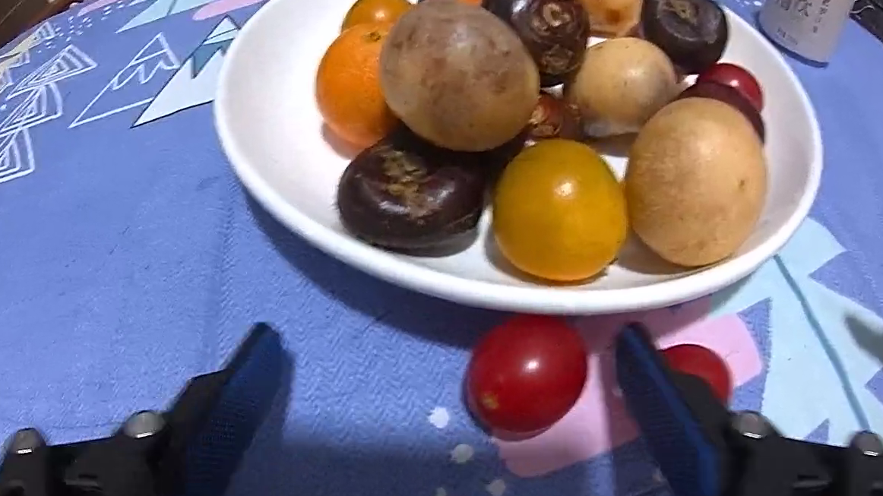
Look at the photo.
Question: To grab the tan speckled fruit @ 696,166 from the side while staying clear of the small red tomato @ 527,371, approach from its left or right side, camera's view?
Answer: right

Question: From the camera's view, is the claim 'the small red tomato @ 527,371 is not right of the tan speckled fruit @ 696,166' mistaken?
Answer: no

